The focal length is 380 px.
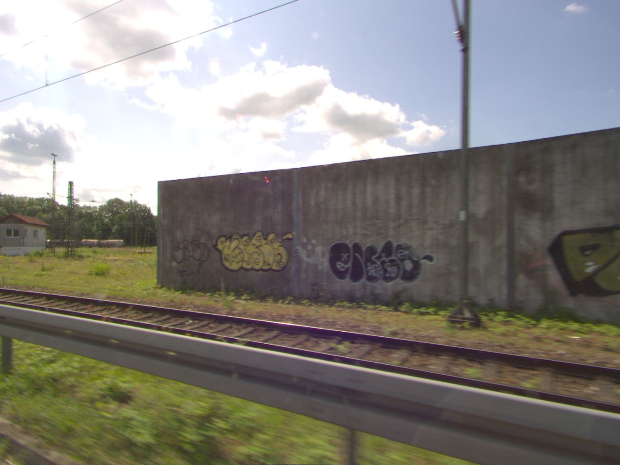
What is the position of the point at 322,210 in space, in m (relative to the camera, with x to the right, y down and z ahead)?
(0.37, -0.66, 11.87)

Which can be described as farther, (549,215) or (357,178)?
(357,178)

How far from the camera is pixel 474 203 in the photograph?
9.85m

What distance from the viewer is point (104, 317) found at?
25.7 ft

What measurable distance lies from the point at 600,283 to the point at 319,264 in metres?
6.82

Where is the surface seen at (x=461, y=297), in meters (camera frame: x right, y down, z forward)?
(3.12, 1.30, 8.02)

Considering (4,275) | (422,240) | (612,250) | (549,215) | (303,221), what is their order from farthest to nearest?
1. (4,275)
2. (303,221)
3. (422,240)
4. (549,215)
5. (612,250)

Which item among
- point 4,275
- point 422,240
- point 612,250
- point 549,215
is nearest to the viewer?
point 612,250

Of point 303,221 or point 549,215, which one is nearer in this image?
point 549,215

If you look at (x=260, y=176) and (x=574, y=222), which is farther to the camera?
(x=260, y=176)

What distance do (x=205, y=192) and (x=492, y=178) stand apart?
930 cm

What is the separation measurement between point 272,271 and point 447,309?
555 cm

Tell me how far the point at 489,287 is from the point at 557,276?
1.41 m

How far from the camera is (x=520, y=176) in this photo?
9.38 m

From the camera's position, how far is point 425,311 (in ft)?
31.2

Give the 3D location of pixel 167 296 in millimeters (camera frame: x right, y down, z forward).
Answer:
(-4668, 2024, 12227)

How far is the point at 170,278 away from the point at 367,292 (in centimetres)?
779

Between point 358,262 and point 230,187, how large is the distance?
5.30 m

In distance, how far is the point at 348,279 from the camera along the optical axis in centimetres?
1139

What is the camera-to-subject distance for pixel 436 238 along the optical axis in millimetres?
10255

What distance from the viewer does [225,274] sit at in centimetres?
1335

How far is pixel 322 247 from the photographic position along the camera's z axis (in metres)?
11.8

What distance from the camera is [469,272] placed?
27.2 ft
